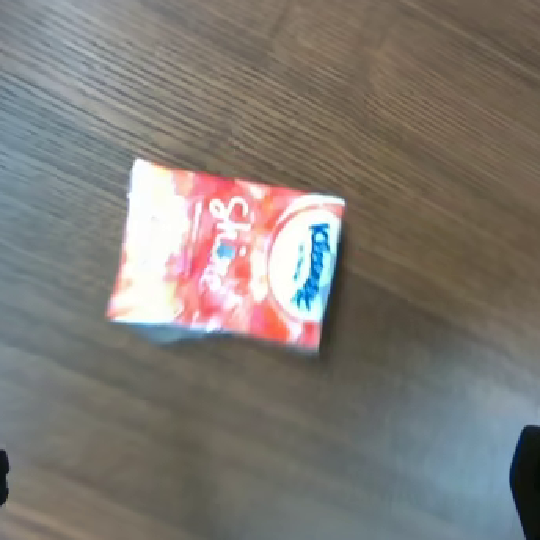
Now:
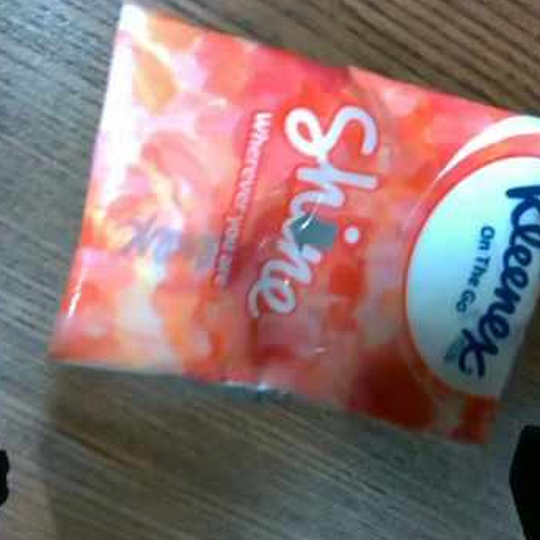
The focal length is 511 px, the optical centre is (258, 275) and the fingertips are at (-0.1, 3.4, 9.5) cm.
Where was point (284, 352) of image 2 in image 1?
[218, 307]
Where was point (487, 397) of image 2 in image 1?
[313, 320]
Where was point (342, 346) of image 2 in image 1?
[244, 301]
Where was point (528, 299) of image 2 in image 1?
[326, 274]
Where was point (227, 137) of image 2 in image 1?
[184, 213]
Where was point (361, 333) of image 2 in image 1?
[252, 295]
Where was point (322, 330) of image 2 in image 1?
[234, 295]
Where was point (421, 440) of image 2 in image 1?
[286, 350]
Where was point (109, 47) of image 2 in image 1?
[115, 172]
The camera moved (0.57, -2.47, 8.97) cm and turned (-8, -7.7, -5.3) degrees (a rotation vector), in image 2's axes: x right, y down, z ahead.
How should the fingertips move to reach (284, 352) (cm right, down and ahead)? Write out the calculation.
Same point in image 1: (218, 307)
Lens distortion: small
Corrected for the turn = (218, 307) rotated by (8, 7.7, 5.3) degrees = (287, 235)
Shift in y = 235 - 352 = -117 px
Pixels from centre = 235 - 275 = -40 px
Depth = (focal length * move down - pixels from centre * move ahead) / shift = (511 * (-2.47) - (-40) * 8.97) / (-117) = (-1262.17 - (-358.8)) / (-117) = -903.37 / (-117) = 7.7 cm
Right of the camera = (x - centre x) * depth / focal length = (284 - 258) * 7.7 / 511 = 0.4 cm
Down from the camera = (y - centre y) * depth / focal length = (352 - 275) * 7.7 / 511 = 1.2 cm
From the fingertips = (right, down, depth) - fingertips = (0.4, 1.2, 7.7) - (-0.1, 3.4, 9.5) = (0.5, -2.2, -1.8) cm
Between the fingers? no
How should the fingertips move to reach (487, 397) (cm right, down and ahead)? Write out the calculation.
Same point in image 1: (313, 320)
Lens distortion: small
Corrected for the turn = (313, 320) rotated by (8, 7.7, 5.3) degrees = (382, 257)
Shift in y = 257 - 397 = -140 px
Pixels from centre = 257 - 275 = -18 px
Depth = (focal length * move down - pixels from centre * move ahead) / shift = (511 * (-2.47) - (-18) * 8.97) / (-140) = (-1262.17 - (-161.46)) / (-140) = -1100.71 / (-140) = 7.9 cm
Right of the camera = (x - centre x) * depth / focal length = (487 - 258) * 7.9 / 511 = 3.5 cm
Down from the camera = (y - centre y) * depth / focal length = (397 - 275) * 7.9 / 511 = 1.9 cm
From the fingertips = (right, down, depth) - fingertips = (3.5, 1.9, 7.9) - (-0.1, 3.4, 9.5) = (3.6, -1.5, -1.6) cm
Between the fingers? no
